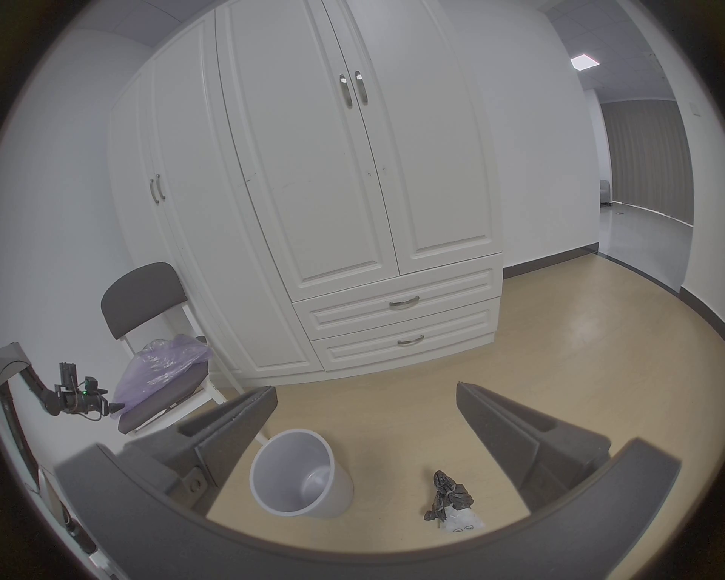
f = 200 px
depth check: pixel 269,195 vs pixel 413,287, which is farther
pixel 413,287
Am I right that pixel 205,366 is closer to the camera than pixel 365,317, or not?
yes
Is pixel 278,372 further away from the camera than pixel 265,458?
yes
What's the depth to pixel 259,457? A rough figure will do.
about 377 millimetres
